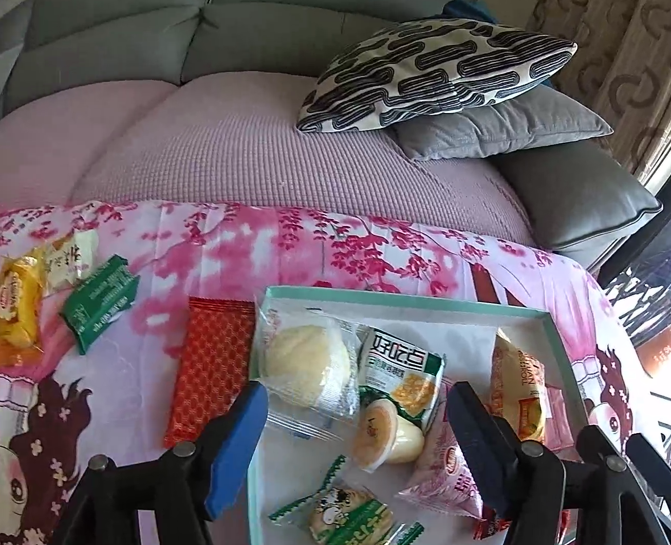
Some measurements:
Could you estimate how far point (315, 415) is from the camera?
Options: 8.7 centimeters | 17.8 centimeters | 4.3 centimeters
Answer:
17.8 centimeters
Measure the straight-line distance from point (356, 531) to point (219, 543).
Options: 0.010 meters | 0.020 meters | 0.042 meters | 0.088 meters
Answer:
0.088 meters
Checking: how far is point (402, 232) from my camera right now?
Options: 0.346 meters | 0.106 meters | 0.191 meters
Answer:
0.346 meters
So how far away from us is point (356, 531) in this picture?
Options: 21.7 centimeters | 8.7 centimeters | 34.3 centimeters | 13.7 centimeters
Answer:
13.7 centimeters
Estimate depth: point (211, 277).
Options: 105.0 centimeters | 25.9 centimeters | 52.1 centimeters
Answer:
25.9 centimeters
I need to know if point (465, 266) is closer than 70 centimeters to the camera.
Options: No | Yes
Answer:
Yes
